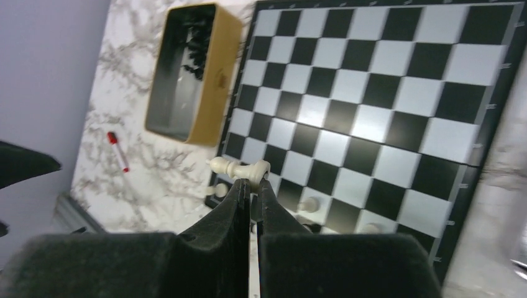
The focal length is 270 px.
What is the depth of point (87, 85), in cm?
68.4
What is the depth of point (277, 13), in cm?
32.9
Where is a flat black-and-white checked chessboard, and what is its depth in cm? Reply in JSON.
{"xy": [373, 93], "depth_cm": 25.7}
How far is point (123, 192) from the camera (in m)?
0.530
